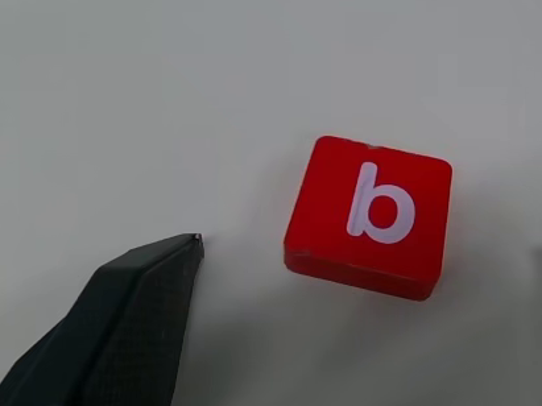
Compute the depth of point (505,389) in camera coordinates. I need it in mm. Roughly is fine.
101 millimetres
Compute the depth of point (240,233) in camera coordinates. I need it in mm. Roughly is fine.
122 millimetres
Compute the depth of point (524,236) in camera coordinates. I need it in mm. Roughly is fine.
120 millimetres
Compute the depth of point (198,332) in camera coordinates. I need it in mm. Roughly is fine.
108 millimetres
Compute the depth of point (450,357) in camera coordinates. I need it in mm. Roughly is fine.
106 millimetres
Compute the depth of point (189,260) in camera coordinates. I need it in mm. Roughly is fine.
95 millimetres
How far away from the viewer does point (492,265) sit (mm)? Roughly is fine.
117 millimetres
